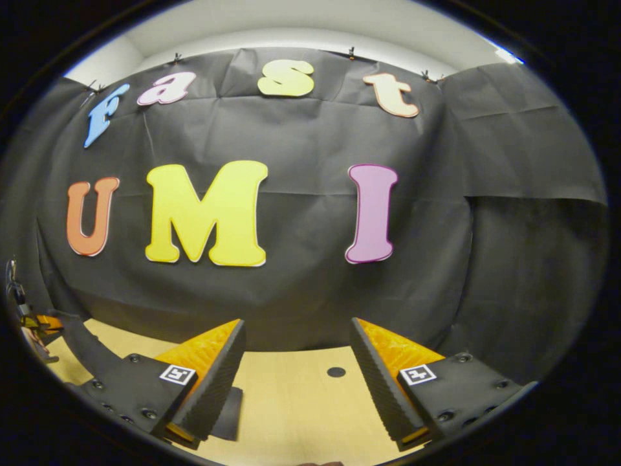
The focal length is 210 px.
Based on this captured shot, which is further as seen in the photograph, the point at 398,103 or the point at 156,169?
the point at 398,103

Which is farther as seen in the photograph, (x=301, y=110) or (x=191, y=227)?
(x=301, y=110)

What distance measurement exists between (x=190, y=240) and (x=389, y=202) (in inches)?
24.13

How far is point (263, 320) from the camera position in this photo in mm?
567

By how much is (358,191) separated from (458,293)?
0.645 metres

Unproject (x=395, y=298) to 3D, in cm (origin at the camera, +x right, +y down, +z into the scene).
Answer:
(31.1, 26.6, 67.1)

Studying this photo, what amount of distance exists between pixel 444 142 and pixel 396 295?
72.9 cm

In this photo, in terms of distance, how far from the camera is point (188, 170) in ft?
1.671

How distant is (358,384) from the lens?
1.420 feet

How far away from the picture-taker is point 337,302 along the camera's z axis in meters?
0.622

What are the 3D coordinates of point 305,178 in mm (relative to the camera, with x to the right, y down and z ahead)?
(-13, -178, 585)

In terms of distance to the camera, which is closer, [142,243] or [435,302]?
[142,243]

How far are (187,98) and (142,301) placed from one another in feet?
2.704

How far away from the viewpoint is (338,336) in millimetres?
653

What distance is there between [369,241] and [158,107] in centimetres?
92.4

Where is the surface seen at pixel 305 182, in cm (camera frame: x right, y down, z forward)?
(-1.5, -16.5, 58.3)

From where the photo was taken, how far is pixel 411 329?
0.664 m

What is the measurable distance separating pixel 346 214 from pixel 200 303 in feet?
1.726

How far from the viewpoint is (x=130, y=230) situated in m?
0.468

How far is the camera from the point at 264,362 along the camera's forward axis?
0.543 meters

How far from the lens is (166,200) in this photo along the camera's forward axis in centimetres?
49.2
